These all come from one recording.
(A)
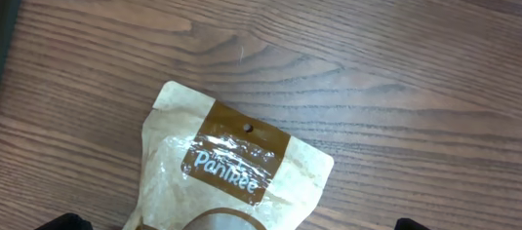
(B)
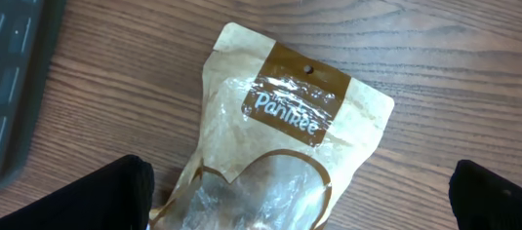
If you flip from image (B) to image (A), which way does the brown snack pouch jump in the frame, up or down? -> down
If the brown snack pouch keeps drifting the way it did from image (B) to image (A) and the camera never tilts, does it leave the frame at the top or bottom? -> bottom
